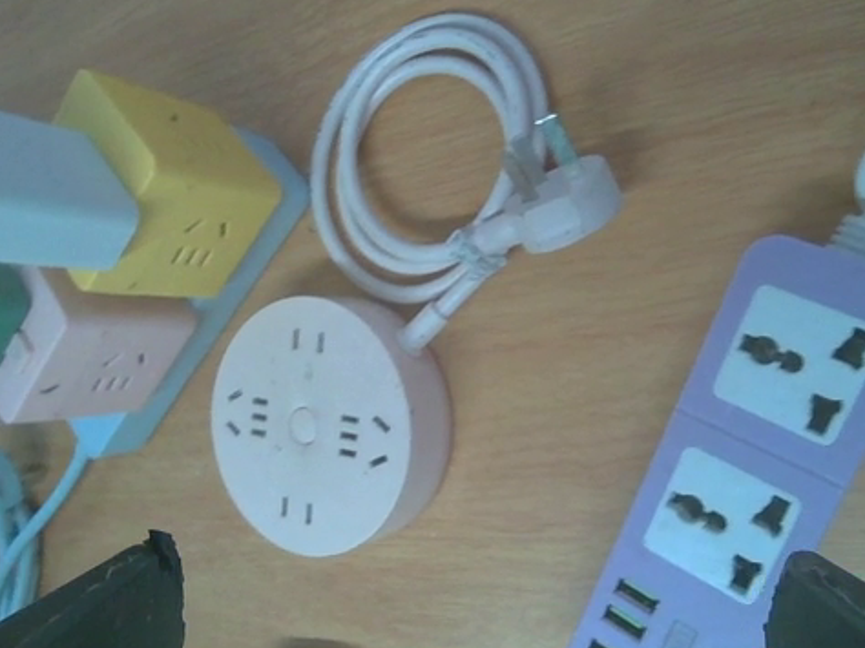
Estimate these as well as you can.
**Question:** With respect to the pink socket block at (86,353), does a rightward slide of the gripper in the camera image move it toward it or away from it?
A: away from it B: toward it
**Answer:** A

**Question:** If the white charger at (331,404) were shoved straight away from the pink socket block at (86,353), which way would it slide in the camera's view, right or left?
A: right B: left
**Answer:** A

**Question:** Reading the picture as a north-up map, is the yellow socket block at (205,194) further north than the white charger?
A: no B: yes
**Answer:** B

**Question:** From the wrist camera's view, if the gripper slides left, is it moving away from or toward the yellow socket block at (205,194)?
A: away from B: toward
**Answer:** B

